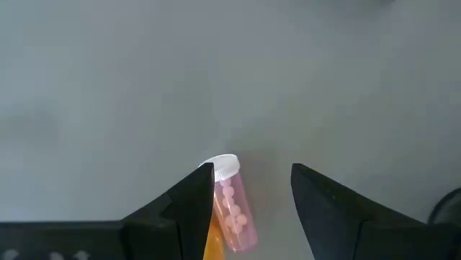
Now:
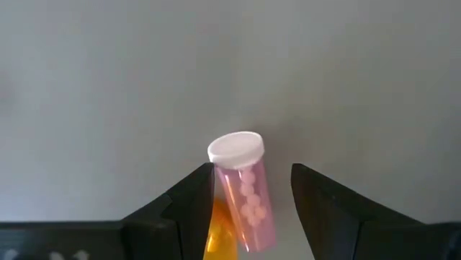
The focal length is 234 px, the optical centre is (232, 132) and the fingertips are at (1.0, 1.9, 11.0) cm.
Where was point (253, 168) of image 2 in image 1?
[232, 183]
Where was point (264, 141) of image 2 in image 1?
[240, 160]
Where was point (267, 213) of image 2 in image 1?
[248, 220]
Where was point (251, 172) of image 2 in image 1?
[230, 186]
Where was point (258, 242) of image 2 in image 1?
[242, 245]
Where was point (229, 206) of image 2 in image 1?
[217, 215]
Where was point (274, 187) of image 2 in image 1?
[251, 199]
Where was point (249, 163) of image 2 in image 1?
[229, 177]
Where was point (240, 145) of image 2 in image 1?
[220, 164]
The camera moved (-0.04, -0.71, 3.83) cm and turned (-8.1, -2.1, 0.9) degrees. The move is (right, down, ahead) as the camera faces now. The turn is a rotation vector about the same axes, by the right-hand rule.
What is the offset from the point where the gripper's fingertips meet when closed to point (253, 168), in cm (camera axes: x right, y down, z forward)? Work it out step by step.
Same point in image 1: (232, 183)
Lens distortion: small
Without the rotation = (232, 183) rotated by (8.1, 2.1, -0.9) degrees = (241, 149)
Parallax in y = 149 - 168 = -19 px
Pixels from centre = 149 - 132 = 17 px
Depth = (focal length · move down - pixels from centre · move ahead) / parallax = (234 · (-0.71) - 17 · 3.83) / (-19) = (-166.14 - 65.11) / (-19) = -231.25 / (-19) = 12.2 cm
Right of the camera = (x - centre x) · depth / focal length = (253 - 232) · 12.2 / 234 = 1.1 cm
Down from the camera = (y - centre y) · depth / focal length = (168 - 132) · 12.2 / 234 = 1.9 cm
Offset = (right, down, depth) - fingertips = (1.1, 1.9, 12.2) - (1.0, 1.9, 11.0) = (0.1, 0.0, 1.2) cm
Is that point where the fingertips would close? maybe
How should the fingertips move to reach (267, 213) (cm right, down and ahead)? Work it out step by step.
Same point in image 1: (248, 220)
Lens distortion: small
Without the rotation = (248, 220) rotated by (8.1, 2.1, -0.9) degrees = (257, 184)
Parallax in y = 184 - 213 = -29 px
Pixels from centre = 184 - 132 = 52 px
Depth = (focal length · move down - pixels from centre · move ahead) / parallax = (234 · (-0.71) - 52 · 3.83) / (-29) = (-166.14 - 199.16) / (-29) = -365.3 / (-29) = 12.6 cm
Right of the camera = (x - centre x) · depth / focal length = (267 - 232) · 12.6 / 234 = 1.9 cm
Down from the camera = (y - centre y) · depth / focal length = (213 - 132) · 12.6 / 234 = 4.4 cm
Offset = (right, down, depth) - fingertips = (1.9, 4.4, 12.6) - (1.0, 1.9, 11.0) = (0.9, 2.5, 1.6) cm
Is that point where the fingertips would close? no
